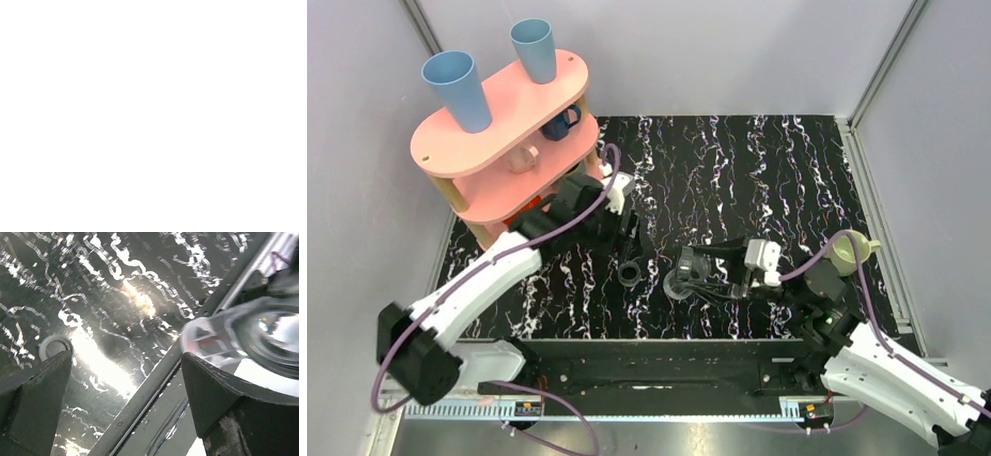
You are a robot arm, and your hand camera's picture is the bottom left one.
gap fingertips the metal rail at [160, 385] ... 291mm
